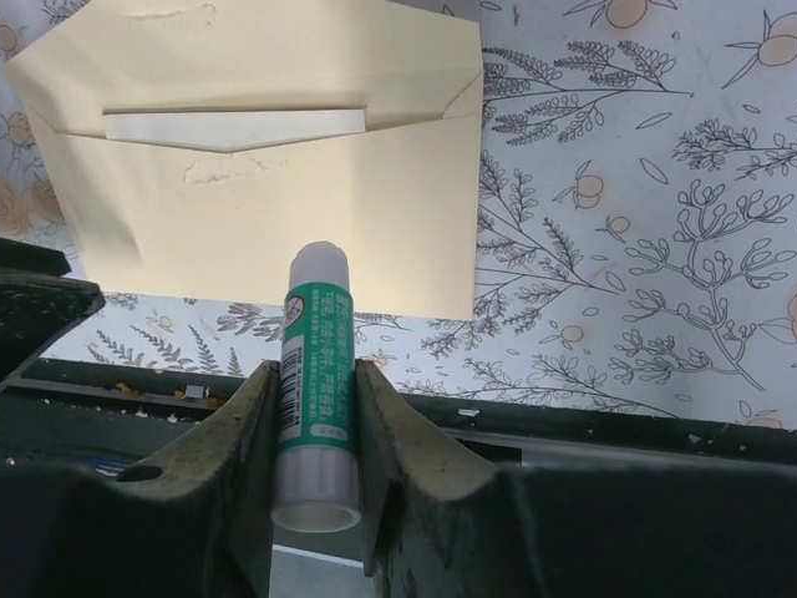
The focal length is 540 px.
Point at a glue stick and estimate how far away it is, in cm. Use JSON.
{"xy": [316, 464], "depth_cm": 11.2}
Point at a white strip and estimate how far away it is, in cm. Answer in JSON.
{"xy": [298, 553], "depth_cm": 40.8}
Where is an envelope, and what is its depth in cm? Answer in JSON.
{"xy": [192, 221], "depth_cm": 27.4}
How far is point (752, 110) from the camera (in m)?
0.178
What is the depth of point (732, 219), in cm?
19.7
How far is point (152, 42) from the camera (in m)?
0.229
